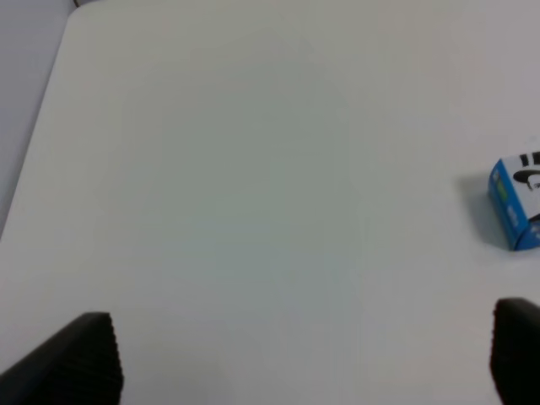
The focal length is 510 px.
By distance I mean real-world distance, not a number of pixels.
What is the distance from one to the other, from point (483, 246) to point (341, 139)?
11.9 cm

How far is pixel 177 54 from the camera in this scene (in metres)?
0.45

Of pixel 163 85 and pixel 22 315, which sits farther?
pixel 163 85

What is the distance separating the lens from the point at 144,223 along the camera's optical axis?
34.5cm

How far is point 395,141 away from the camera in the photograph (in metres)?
0.35

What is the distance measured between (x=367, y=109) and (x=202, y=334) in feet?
0.65

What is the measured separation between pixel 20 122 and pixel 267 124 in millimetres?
203

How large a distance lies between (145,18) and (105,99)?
106 millimetres

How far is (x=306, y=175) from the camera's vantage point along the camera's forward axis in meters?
0.35

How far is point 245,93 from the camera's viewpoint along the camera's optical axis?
0.41 meters

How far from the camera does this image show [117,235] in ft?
1.12

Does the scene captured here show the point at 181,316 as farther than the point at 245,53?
No

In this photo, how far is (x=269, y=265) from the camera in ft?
1.02

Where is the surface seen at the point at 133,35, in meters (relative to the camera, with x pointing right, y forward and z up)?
(-0.124, 0.472, 0.149)

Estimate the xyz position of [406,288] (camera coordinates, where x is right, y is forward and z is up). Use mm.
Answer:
(76, 289, -50)

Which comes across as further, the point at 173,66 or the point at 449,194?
the point at 173,66

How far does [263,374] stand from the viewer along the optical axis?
0.28 m

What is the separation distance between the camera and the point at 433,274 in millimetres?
291

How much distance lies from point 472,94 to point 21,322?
0.34 metres

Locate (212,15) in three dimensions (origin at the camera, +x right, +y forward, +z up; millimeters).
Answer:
(-53, 472, 168)

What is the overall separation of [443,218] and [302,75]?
166 mm
